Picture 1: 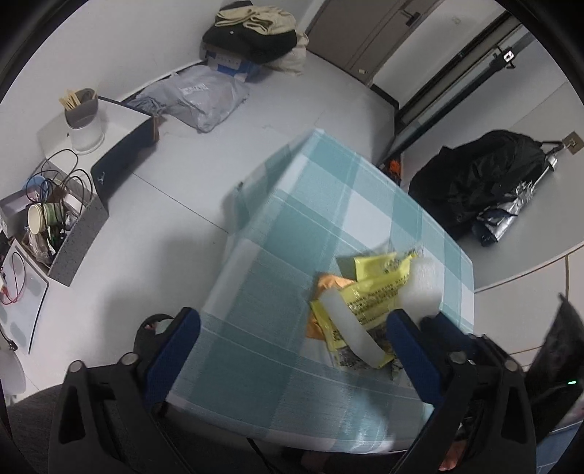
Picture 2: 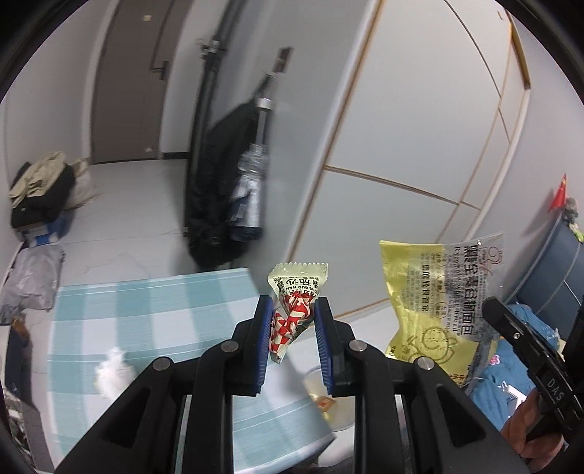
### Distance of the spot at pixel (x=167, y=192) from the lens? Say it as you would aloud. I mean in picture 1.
five hundred ninety-five millimetres

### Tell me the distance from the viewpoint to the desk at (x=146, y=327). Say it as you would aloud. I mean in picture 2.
two hundred ninety-four millimetres

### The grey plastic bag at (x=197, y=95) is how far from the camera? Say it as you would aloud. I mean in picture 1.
six hundred fourteen millimetres

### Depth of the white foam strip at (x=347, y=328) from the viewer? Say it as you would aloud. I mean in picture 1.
one hundred seventy-nine millimetres

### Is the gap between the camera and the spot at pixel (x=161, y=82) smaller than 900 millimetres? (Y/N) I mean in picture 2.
N

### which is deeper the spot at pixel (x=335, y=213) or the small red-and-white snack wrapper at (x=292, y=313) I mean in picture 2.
the spot at pixel (x=335, y=213)

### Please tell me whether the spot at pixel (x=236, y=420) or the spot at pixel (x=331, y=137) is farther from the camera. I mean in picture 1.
the spot at pixel (x=331, y=137)

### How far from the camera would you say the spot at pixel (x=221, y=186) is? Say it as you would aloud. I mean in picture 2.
four hundred seventy-six millimetres

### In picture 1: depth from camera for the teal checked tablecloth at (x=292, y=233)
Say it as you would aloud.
two hundred sixteen millimetres

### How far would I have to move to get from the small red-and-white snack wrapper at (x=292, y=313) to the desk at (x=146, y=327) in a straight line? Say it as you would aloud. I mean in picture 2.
three hundred fourteen millimetres

